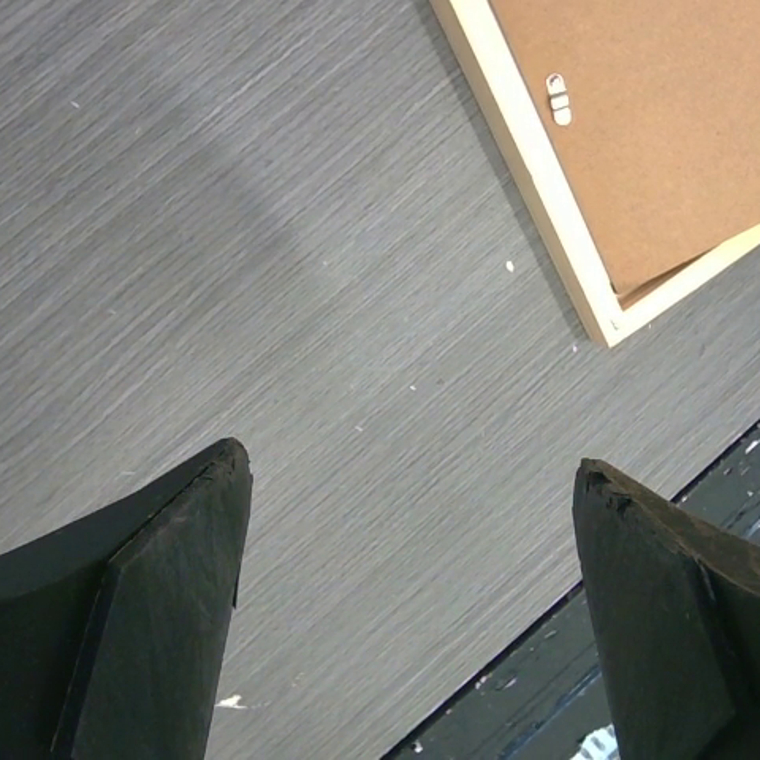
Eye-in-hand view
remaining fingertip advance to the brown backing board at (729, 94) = 23.9 centimeters
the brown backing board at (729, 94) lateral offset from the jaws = 15.1 centimeters right
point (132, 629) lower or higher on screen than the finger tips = lower
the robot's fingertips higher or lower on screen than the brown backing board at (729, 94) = lower
